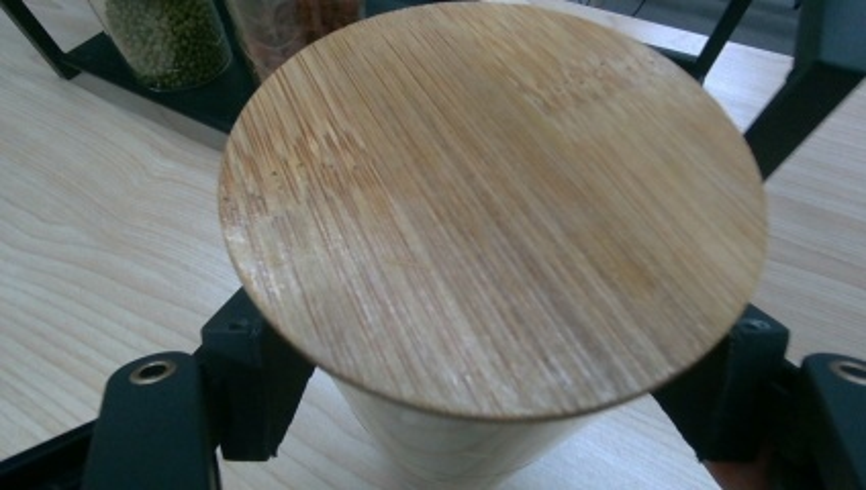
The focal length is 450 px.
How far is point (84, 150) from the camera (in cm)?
27.0
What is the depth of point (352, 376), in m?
0.051
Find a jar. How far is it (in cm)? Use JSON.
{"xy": [166, 33], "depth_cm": 25.6}
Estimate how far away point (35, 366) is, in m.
0.197
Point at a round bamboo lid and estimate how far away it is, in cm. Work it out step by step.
Position in the image: (491, 192)
Endpoints: (221, 212), (764, 212)
Size in pixels = 764 - 221 = 543 px
Real size: about 7.7 cm
Distance from the camera = focal length * real size / size in pixels = 450 * 7.7 / 543 = 6.4 cm
